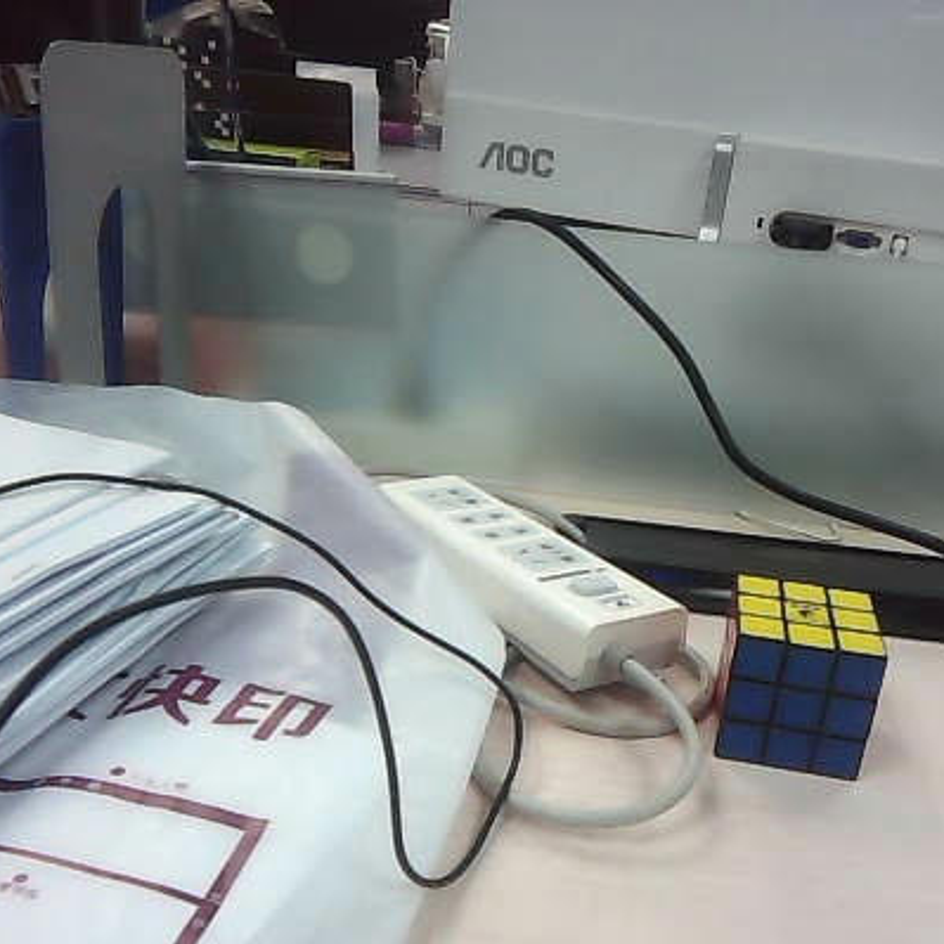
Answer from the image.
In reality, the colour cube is 2.3 in wide.
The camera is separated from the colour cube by 16.4 in.
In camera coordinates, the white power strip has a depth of 19.0 in.
